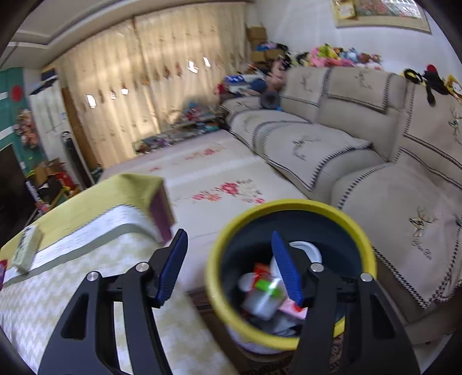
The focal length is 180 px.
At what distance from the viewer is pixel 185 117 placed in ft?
7.935

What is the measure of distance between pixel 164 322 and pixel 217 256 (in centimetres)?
11.9

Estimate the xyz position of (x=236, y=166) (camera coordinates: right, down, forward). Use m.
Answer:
(0.048, -0.178, 1.403)

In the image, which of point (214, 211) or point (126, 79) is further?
point (126, 79)

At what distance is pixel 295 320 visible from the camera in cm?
23.4

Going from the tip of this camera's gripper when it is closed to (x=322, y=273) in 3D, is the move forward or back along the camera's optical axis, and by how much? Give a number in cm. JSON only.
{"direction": "back", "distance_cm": 6.1}

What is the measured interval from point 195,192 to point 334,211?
1047mm

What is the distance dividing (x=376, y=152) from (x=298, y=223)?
99.4cm

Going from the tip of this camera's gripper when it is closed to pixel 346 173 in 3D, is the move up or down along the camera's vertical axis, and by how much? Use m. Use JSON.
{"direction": "up", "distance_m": 0.110}

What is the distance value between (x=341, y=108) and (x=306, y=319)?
57.13 inches

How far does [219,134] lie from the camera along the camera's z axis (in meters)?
2.194

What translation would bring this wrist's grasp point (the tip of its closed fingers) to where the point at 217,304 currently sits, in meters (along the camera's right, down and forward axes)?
(-0.014, 0.093, 0.040)

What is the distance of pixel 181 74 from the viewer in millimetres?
2114

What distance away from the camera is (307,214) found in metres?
0.279

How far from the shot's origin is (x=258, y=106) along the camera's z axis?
1.794 m

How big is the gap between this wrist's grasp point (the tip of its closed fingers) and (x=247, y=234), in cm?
16.4

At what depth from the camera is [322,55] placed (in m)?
1.149

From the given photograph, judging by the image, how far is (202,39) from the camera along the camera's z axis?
6.083 ft

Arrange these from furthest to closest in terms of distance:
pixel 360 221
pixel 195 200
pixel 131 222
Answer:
pixel 195 200 > pixel 360 221 > pixel 131 222

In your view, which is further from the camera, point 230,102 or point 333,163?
point 230,102

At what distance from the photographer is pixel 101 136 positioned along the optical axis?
2.097m

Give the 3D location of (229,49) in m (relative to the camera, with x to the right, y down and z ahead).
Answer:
(0.000, -2.092, 2.035)

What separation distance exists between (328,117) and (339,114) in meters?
0.123

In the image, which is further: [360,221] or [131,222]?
[360,221]

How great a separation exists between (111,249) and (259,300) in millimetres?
234

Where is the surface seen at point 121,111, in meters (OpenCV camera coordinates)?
(-1.611, -1.168, 2.096)

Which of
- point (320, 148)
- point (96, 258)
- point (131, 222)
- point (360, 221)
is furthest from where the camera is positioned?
point (320, 148)
